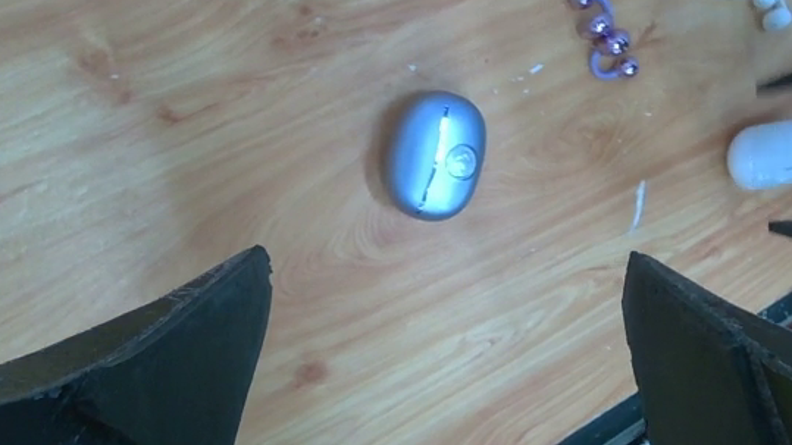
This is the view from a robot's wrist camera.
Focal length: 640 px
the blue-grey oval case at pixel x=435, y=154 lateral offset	left: 6 mm
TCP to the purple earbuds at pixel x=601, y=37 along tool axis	205 mm
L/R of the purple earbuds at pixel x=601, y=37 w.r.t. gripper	right
